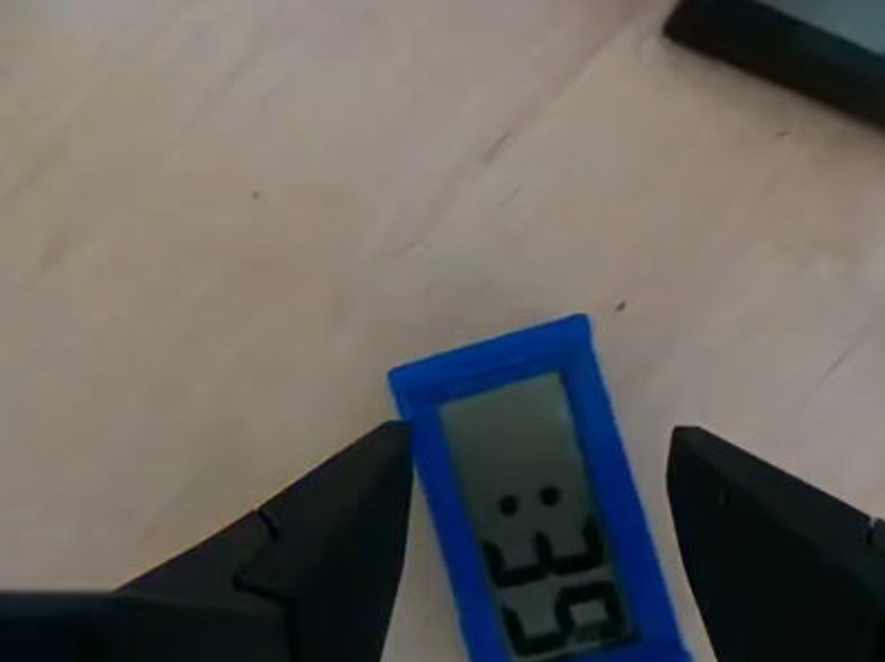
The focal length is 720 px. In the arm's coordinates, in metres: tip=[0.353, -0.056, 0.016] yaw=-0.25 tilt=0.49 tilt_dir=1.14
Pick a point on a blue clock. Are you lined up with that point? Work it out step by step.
Blue clock: at (537, 516)
Where the gripper would land: (527, 452)
Gap right in the image ≈ 0.002 m
Gap up in the image ≈ -0.010 m
Image right, in the arm's axes = (cos(yaw), sin(yaw)) = (cos(-0.25), sin(-0.25)) = (0.969, -0.247)
Image up, in the arm's axes = (-sin(yaw), cos(yaw)) = (0.247, 0.969)
Move = gap right × image right + gap up × image up = 0.002 × (0.969, -0.247) + (-0.010) × (0.247, 0.969) = (-0.001, -0.010) m
Target = tip + move = (0.353, -0.056) + (-0.001, -0.010) = (0.352, -0.066) m
Distance to move = √((-0.001)² + (-0.010)²) = 0.010 m
Lined up (within 0.02 m)? 0.010 < 0.02, so yes
